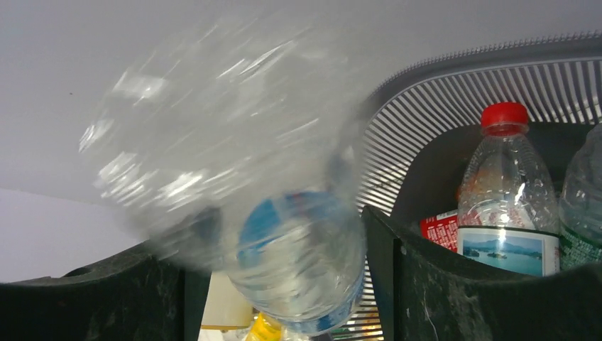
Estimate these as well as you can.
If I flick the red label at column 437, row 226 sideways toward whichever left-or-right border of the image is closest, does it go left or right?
right
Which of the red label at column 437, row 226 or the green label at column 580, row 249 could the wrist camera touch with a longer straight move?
the red label
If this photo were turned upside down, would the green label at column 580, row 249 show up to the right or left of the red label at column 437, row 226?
left
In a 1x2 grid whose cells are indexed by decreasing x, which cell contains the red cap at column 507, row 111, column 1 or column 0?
column 0
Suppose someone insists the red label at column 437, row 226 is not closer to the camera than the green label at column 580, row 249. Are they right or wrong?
right
